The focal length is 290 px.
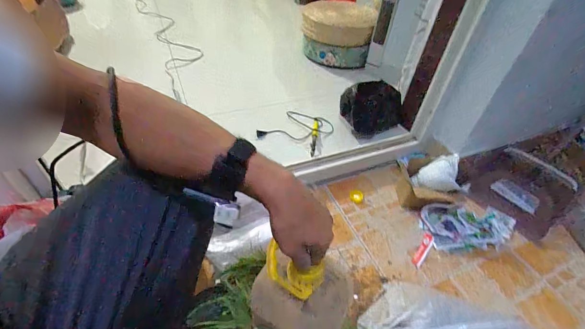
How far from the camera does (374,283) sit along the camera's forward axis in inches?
28.66

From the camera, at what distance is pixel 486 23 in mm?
767

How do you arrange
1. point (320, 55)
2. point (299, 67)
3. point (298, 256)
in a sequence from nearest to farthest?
point (298, 256) < point (320, 55) < point (299, 67)

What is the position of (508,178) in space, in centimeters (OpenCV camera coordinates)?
(69.5, 4.6, 94.0)

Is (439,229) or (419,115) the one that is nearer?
(439,229)

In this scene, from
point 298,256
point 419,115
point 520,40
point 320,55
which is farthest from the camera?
point 320,55

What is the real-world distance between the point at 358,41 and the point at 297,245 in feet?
4.023

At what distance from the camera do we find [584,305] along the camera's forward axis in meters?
0.702

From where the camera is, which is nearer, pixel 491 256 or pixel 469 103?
pixel 491 256

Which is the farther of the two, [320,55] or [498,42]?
[320,55]

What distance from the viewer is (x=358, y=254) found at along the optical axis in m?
0.797

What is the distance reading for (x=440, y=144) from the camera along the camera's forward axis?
1.012 metres

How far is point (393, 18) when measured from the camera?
121.1cm

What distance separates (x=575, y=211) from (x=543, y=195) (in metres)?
0.083

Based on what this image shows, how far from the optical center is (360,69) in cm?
139.1

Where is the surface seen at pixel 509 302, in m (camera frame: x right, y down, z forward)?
(0.523, 0.333, 0.703)

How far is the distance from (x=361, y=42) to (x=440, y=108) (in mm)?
552

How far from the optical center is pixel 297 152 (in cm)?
97.0

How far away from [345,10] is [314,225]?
118.9 centimetres

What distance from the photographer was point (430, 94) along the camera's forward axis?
96.1 cm

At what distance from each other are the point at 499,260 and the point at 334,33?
1088mm

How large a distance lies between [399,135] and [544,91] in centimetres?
42.3

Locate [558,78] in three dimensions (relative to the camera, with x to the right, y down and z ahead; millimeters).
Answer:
(757, -245, 830)
